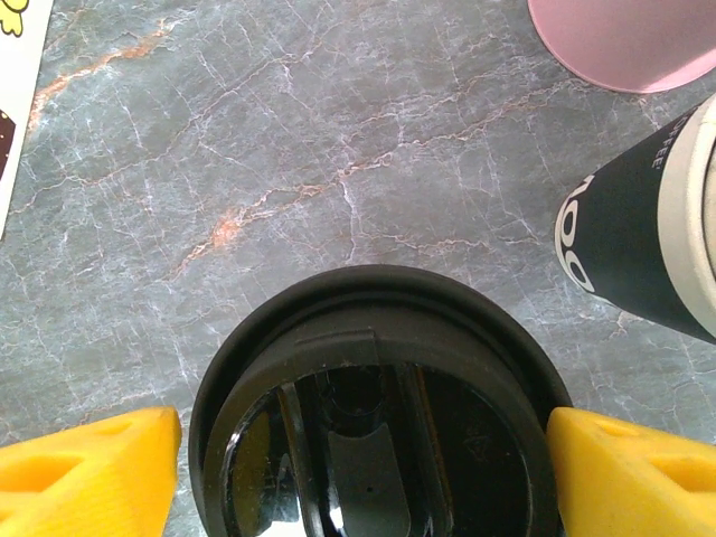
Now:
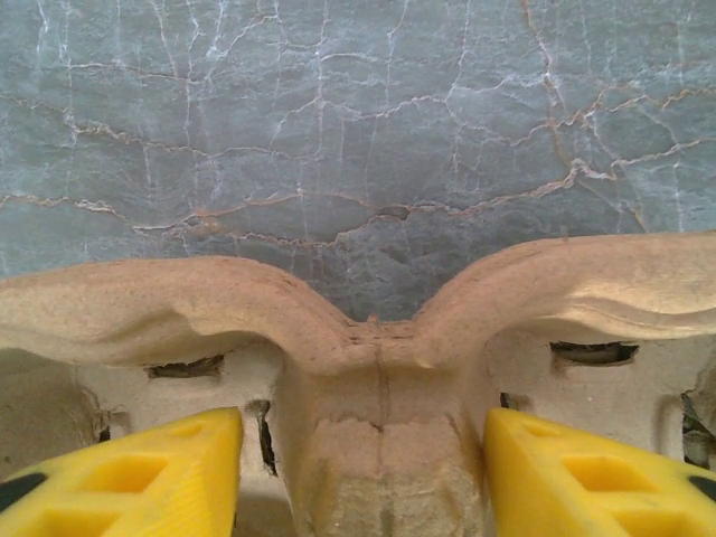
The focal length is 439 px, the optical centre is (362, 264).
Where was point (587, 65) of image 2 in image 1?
[29, 419]
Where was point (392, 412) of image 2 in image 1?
out of view
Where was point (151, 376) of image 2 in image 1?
out of view
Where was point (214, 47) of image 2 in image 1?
out of view
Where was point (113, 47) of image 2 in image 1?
out of view
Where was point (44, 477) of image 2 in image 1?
on the gripper
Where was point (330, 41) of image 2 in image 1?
out of view
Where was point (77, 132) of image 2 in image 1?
out of view
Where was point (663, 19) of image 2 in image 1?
[57, 381]
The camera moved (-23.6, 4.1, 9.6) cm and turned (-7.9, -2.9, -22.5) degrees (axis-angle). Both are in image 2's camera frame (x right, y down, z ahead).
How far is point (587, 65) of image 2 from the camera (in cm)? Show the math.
Match in image 1: (29, 419)
Lens distortion: small
Without the rotation = (29, 419) rotated by (7.9, 2.9, 22.5) degrees = (47, 225)
Disparity in x = 47 - 587 = -540 px
Pixels from centre = 47 - 362 = -315 px
Depth = (focal length * move right - pixels from centre * move ahead) / disparity = (439 * (-23.6) - (-315) * 9.6) / (-540) = (-10360.4 - (-3024)) / (-540) = -7336.4 / (-540) = 13.6 cm
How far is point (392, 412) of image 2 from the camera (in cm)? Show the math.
Match in image 1: out of view, so can't triangulate
Depth ~ 8.1 cm
